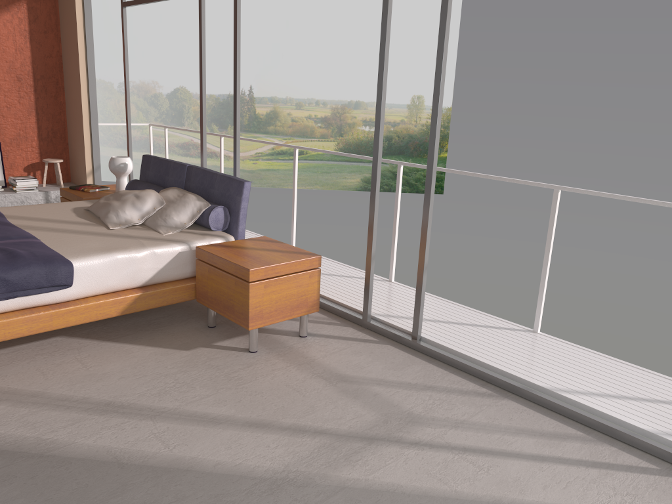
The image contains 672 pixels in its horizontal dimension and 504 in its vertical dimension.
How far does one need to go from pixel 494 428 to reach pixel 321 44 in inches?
873

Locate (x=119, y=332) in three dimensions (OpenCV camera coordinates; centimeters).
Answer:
(-143, 53, 383)

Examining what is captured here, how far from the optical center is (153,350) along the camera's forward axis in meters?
3.60

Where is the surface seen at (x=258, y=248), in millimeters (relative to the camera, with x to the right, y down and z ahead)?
(-518, -24, 3873)

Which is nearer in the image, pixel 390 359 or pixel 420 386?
pixel 420 386

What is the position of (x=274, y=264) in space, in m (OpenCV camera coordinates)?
(-0.37, 0.08, 3.53)

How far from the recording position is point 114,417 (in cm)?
285

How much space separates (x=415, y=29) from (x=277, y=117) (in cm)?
647

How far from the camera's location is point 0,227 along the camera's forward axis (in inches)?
156

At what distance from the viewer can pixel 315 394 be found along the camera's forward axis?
10.4 ft

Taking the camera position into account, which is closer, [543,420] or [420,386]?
[543,420]

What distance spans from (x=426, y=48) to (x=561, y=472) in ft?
74.8

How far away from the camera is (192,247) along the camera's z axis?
3944mm

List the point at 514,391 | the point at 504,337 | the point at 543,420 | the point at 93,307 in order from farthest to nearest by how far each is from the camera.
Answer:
1. the point at 504,337
2. the point at 93,307
3. the point at 514,391
4. the point at 543,420

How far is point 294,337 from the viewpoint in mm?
3884

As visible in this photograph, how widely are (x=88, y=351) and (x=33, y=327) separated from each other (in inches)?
14.6

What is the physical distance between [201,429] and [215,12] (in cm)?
2262

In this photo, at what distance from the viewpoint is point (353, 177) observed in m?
24.6

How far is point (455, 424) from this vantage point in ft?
9.65

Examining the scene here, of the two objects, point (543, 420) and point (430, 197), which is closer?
point (543, 420)

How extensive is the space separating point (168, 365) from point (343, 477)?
4.59 ft

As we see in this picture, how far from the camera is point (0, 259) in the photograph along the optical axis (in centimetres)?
324

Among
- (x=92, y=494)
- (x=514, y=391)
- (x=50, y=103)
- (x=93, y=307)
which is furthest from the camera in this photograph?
(x=50, y=103)
